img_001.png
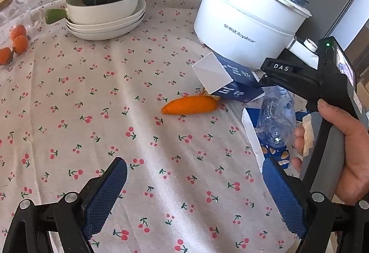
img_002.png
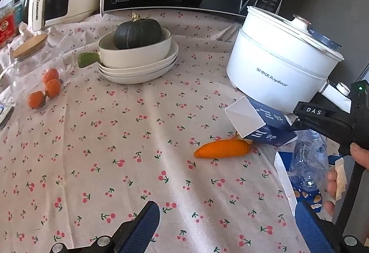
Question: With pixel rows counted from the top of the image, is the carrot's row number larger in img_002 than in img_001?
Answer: Yes

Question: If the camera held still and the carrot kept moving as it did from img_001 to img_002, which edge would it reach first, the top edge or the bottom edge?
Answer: The bottom edge

